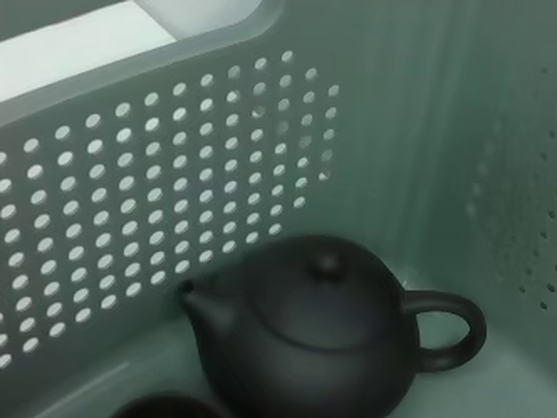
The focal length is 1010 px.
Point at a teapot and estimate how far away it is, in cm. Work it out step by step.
Pixel: (304, 328)
Edge pixels: (211, 385), (416, 290)
Apparent size = √((416 - 211)² + (385 - 290)²) = 226 px
Real size ≈ 8.1 cm
Distance = focal length · real size / apparent size = 1010 · 8.1 / 226 = 36.2 cm
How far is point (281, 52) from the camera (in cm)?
34.0
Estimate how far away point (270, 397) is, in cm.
34.3
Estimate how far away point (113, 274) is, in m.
0.353
